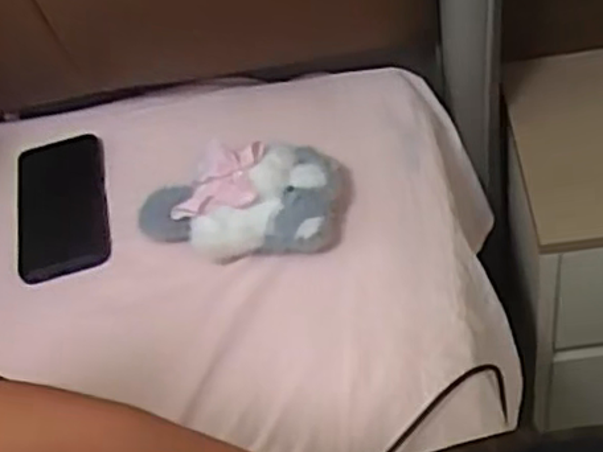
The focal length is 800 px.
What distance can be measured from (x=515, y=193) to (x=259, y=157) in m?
0.323

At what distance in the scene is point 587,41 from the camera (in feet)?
2.899

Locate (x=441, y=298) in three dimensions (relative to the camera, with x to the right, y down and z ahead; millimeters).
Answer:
(117, 60, 651)

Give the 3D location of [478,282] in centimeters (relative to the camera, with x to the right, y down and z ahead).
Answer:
(16.1, 5.1, 71.0)

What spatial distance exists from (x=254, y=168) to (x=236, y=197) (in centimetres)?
3.0

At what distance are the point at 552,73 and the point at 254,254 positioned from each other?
16.65 inches

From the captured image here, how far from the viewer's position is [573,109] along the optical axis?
0.850 m

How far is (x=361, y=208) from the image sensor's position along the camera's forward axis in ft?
2.351

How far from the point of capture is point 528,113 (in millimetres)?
871

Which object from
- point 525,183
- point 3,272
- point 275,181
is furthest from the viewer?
point 525,183

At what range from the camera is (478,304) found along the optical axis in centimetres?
67.7

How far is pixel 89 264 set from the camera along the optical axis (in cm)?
73.6

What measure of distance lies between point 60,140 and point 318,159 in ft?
0.945

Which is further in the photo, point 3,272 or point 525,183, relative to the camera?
point 525,183

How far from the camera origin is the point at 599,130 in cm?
83.0

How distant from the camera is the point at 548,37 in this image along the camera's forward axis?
881 millimetres

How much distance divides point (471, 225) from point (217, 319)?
1.166ft

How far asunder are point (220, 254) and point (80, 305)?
131mm

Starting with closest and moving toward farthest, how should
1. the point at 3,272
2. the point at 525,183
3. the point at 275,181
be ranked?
the point at 275,181, the point at 3,272, the point at 525,183

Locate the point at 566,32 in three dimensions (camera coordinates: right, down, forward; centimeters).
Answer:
(29.6, -21.4, 87.5)

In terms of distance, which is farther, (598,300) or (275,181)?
(598,300)

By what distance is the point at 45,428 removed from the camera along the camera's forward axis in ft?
1.010
